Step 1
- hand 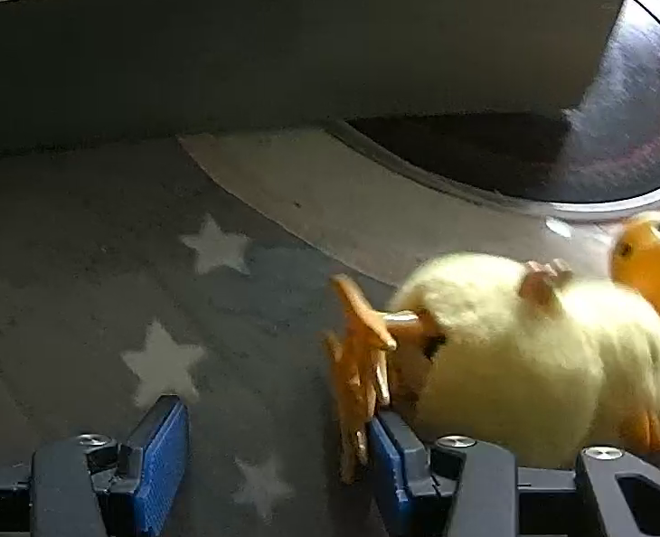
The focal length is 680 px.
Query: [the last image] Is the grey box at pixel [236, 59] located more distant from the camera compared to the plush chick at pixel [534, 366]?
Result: yep
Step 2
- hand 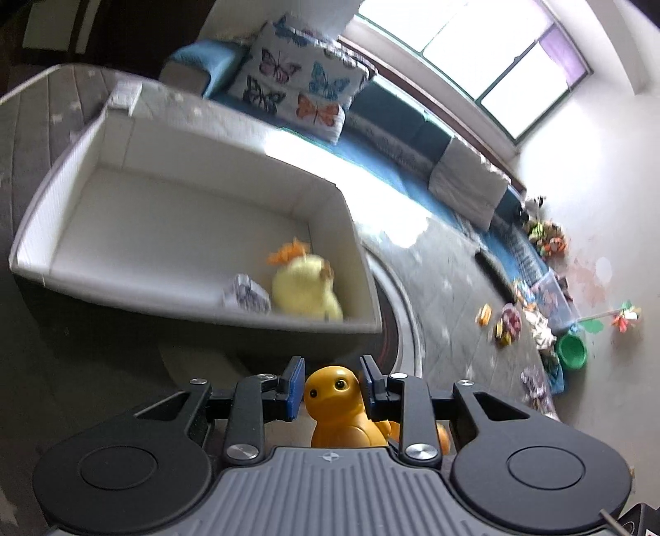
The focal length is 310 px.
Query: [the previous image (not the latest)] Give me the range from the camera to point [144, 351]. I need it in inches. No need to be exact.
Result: 7
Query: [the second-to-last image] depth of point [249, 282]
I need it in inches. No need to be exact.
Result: 8
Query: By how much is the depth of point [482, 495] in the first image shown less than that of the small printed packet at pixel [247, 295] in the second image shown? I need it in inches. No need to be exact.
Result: 6
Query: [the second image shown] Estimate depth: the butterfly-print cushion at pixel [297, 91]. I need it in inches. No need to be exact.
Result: 49
